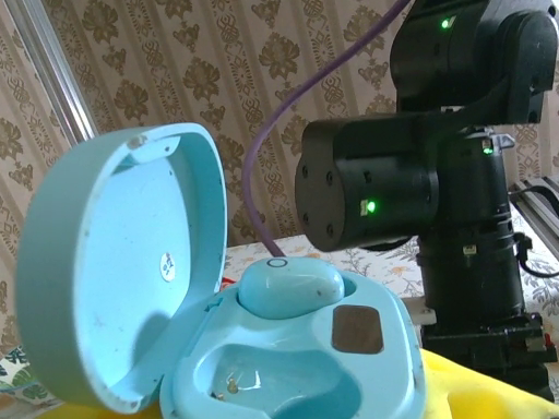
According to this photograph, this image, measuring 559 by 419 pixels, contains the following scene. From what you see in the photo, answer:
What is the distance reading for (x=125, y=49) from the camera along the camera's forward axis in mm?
741

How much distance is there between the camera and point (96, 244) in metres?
0.059

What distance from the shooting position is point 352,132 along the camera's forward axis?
0.676 feet

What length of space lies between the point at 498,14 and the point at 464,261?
5.08 inches

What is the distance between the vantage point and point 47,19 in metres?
0.743

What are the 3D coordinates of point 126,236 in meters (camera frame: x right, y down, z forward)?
(-0.024, 0.004, 0.067)

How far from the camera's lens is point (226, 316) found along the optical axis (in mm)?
80

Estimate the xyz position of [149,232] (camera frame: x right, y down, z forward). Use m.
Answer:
(-0.023, 0.004, 0.075)

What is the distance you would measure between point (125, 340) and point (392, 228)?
0.170 metres

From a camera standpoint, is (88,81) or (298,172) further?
(88,81)

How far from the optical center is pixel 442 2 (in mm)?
238

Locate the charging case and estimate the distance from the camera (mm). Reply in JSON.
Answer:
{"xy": [299, 404], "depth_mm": 62}

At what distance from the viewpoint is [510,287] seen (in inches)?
9.19

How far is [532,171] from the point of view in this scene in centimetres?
67.5

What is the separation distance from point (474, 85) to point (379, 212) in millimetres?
82

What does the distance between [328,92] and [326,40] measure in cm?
7.8

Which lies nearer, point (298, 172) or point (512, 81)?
point (512, 81)

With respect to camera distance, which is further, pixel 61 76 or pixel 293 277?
pixel 61 76
